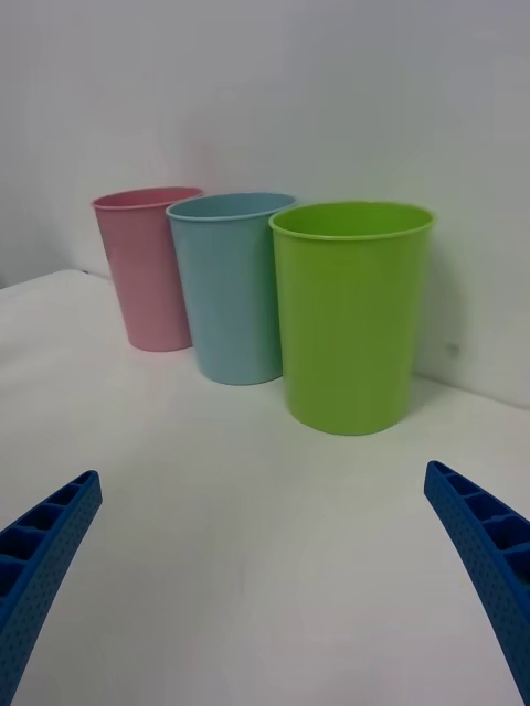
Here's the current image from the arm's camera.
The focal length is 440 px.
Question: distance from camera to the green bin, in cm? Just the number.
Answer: 41.2

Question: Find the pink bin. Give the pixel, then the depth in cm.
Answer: 145,270, 61.2 cm

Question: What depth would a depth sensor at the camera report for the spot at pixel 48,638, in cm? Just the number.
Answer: 30.9

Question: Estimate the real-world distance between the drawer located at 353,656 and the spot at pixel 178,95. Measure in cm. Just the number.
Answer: drawer not found

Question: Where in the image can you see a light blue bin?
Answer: 230,292

